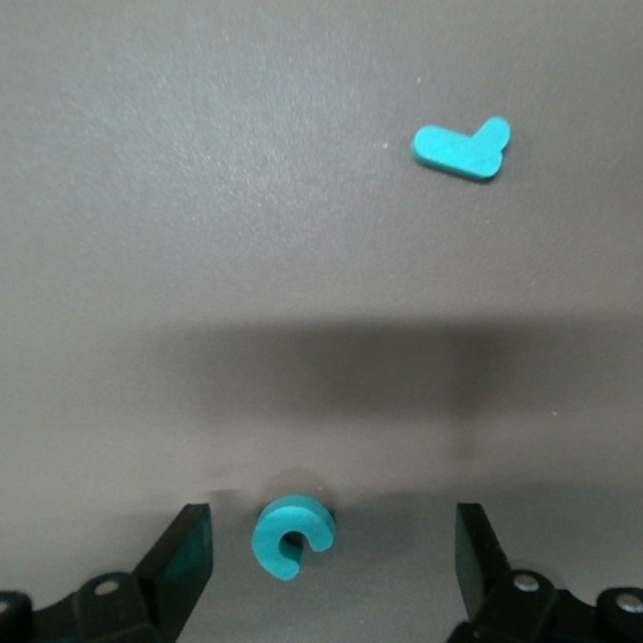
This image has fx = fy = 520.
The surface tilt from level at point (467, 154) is 1°.
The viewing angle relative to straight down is 9°.
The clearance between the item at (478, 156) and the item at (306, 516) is 11 cm.
